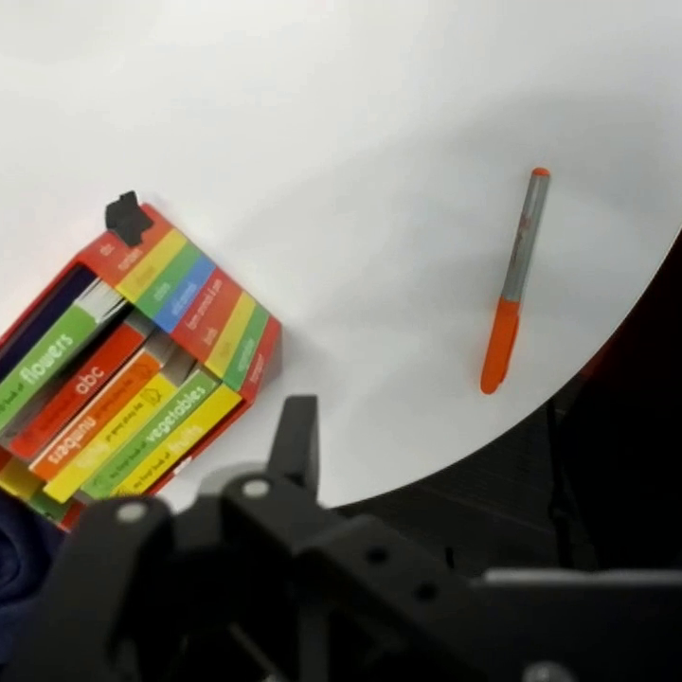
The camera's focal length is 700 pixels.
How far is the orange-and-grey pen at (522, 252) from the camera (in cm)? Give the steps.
Actual size ~ 13.8 cm
Endpoints: (489, 393), (542, 168)
Apparent size = sqrt((542 - 489)**2 + (393 - 168)**2) = 231 px
Distance from the camera = focal length * actual size / apparent size = 700 * 13.8 / 231 = 41.8 cm
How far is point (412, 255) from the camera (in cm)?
40.1
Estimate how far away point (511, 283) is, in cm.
40.5
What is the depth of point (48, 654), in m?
0.081
